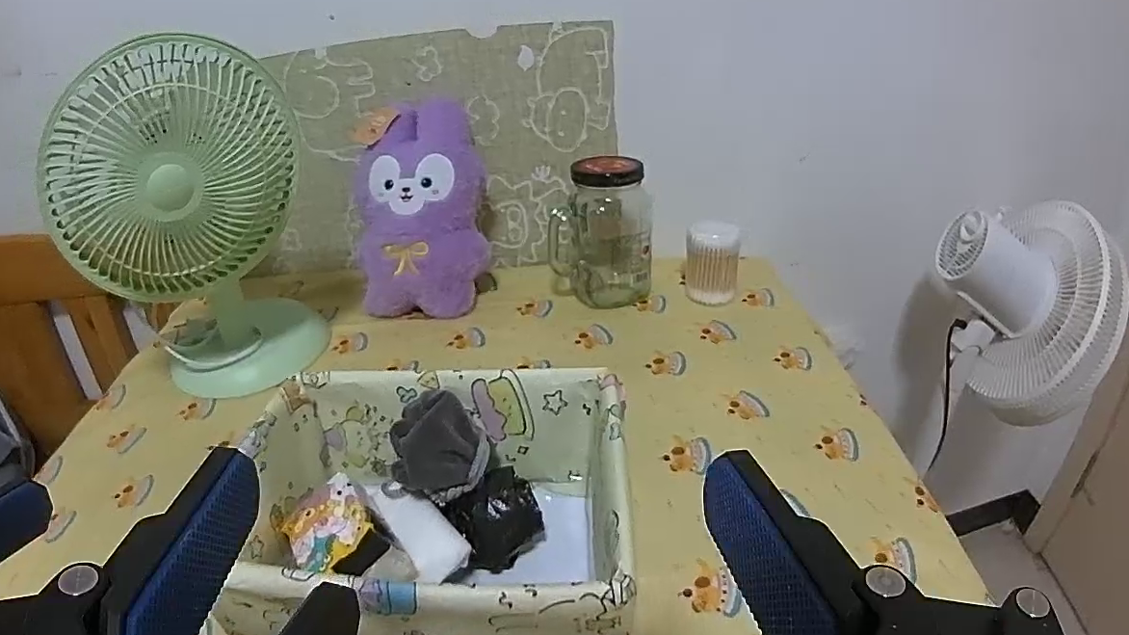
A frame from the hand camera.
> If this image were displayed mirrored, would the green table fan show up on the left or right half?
right
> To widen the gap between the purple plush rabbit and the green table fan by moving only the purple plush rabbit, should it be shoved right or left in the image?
right
